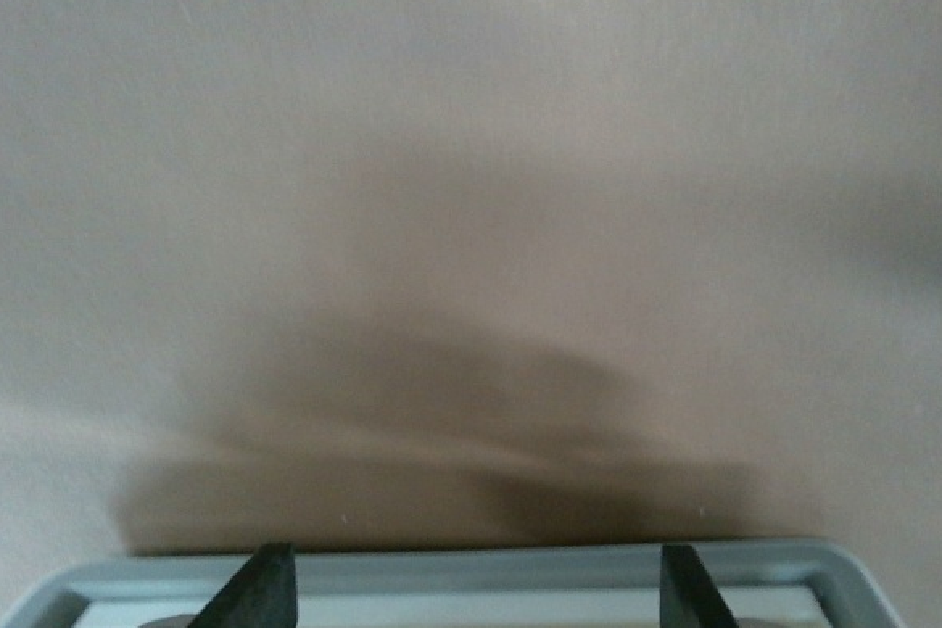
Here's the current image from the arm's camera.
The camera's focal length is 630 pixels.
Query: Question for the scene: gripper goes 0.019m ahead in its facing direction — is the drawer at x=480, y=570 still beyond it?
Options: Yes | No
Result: Yes
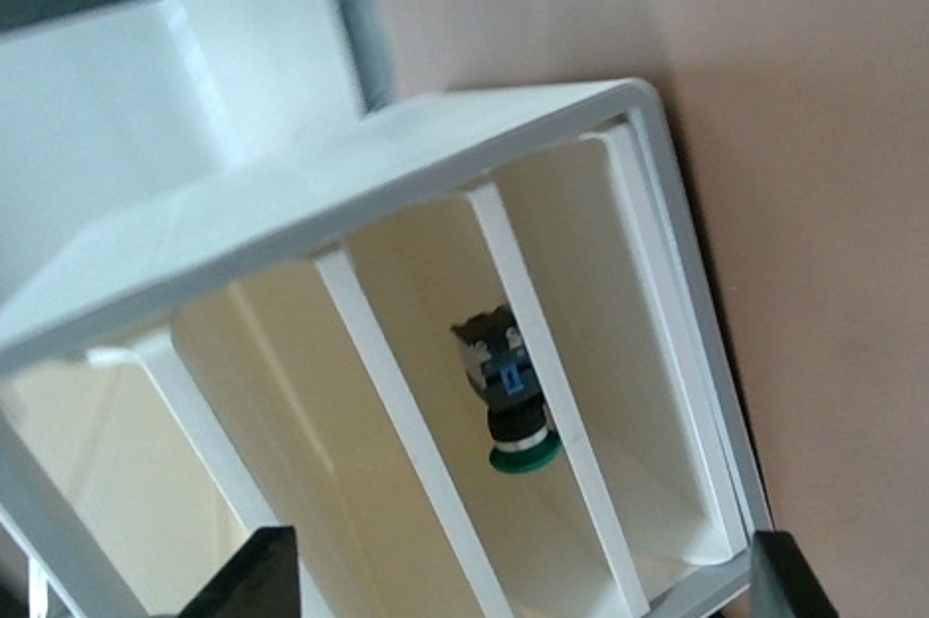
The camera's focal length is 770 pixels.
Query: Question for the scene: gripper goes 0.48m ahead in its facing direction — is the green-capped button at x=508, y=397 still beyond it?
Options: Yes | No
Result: No
